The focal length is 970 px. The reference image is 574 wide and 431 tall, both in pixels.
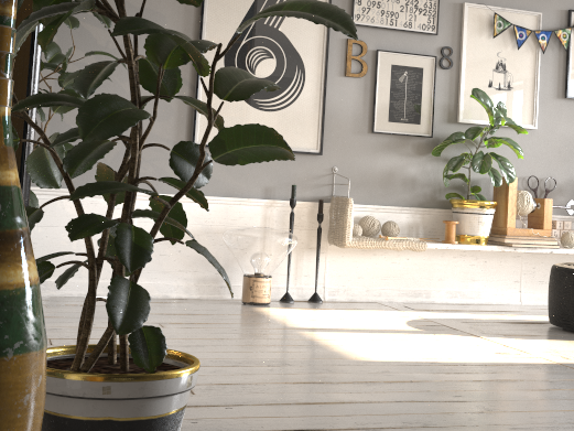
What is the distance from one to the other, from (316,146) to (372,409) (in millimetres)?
3064

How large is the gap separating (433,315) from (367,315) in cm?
42

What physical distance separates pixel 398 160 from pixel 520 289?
4.00ft

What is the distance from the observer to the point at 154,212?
2.05 meters

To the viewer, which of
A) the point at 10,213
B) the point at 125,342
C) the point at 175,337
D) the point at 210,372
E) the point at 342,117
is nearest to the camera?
the point at 10,213

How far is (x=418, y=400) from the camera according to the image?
3.24 meters

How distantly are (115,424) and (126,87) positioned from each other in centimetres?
393

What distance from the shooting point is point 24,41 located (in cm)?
250

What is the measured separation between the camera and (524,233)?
6.15 m

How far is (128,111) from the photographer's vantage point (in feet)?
6.19

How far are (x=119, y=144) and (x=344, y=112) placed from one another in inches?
54.8

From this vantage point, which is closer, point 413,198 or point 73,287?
point 73,287

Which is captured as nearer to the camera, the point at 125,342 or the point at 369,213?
the point at 125,342

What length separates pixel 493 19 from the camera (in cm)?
629

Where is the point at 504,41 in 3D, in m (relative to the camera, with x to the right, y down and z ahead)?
(1.44, -1.15, 6.32)

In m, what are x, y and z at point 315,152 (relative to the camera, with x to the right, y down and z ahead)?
(0.18, -0.38, 5.96)

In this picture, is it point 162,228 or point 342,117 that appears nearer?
point 162,228

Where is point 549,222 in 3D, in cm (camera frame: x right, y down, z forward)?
(168, 4, 620)

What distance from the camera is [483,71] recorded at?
6285 mm

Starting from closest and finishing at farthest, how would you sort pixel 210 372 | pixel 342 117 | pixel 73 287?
pixel 210 372 < pixel 73 287 < pixel 342 117

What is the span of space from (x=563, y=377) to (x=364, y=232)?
2332 mm

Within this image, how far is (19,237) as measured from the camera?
4.56 ft

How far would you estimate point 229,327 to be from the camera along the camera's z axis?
468cm
